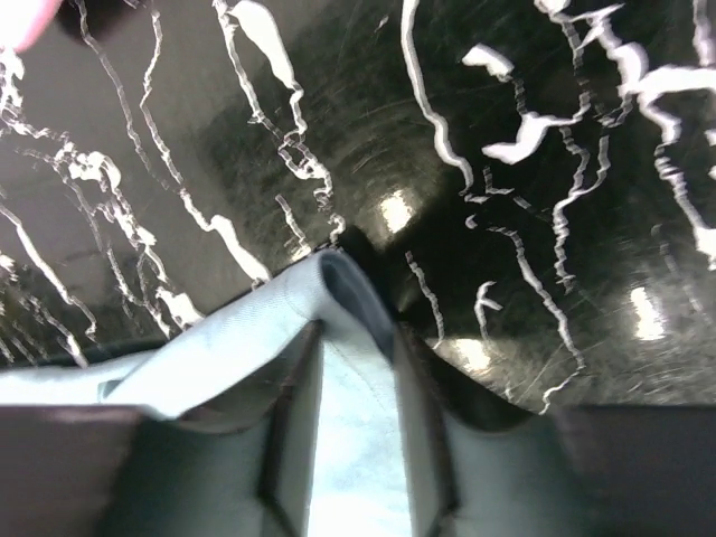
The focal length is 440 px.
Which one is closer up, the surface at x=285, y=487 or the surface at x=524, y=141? the surface at x=285, y=487
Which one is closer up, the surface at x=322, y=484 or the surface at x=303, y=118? the surface at x=303, y=118
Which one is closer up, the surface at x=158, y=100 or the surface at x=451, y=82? the surface at x=451, y=82
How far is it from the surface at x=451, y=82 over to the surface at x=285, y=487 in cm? approximately 9.8 centimetres
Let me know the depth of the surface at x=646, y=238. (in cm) approximately 10.7 centimetres
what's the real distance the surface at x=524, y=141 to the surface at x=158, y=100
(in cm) approximately 12.3 centimetres
